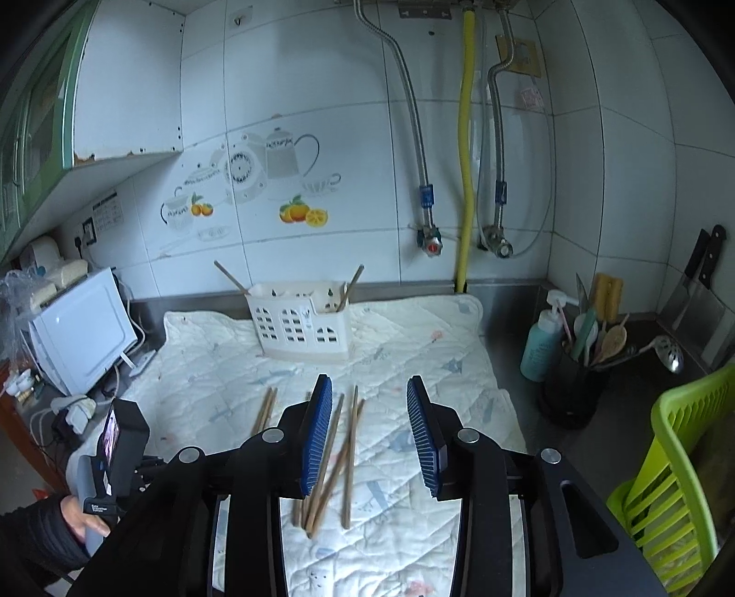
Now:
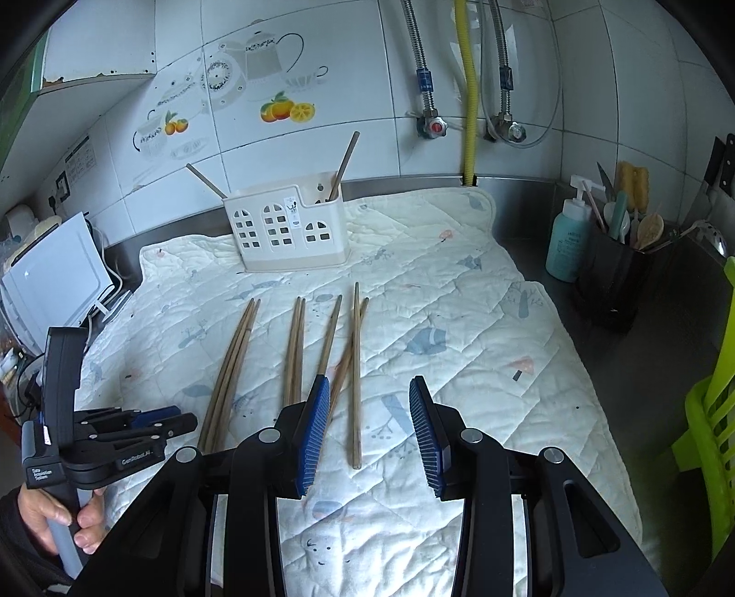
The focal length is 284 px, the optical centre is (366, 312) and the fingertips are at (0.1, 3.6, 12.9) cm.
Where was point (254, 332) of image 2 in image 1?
[273, 418]
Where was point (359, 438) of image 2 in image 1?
[349, 509]
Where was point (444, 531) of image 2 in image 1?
[400, 572]
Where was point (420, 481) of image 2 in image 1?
[387, 539]
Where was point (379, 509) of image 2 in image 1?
[359, 555]
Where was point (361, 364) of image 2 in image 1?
[355, 456]
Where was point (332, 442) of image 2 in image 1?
[331, 510]
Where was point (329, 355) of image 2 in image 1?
[332, 445]
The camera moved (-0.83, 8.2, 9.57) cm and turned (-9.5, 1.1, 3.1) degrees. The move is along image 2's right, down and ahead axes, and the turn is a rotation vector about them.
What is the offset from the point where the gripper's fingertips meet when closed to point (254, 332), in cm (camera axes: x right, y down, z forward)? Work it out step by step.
In image 1: (273, 418)
Lens distortion: too large to triangulate
Depth ≈ 33.6 cm
Right of the camera ≈ -14.1 cm
Down from the camera ≈ 2.5 cm
From the fingertips = (right, down, depth) - fingertips = (-14.1, 2.5, 33.6) - (0.1, 3.6, 12.9) = (-14.2, -1.1, 20.7) cm
Between the fingers? no
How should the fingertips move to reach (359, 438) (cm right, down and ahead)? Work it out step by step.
In image 1: (349, 509)
Lens distortion: too large to triangulate
Depth ≈ 20.6 cm
Right of the camera ≈ -0.6 cm
Down from the camera ≈ 9.8 cm
From the fingertips = (right, down, depth) - fingertips = (-0.6, 9.8, 20.6) - (0.1, 3.6, 12.9) = (-0.7, 6.2, 7.7) cm
Between the fingers? no
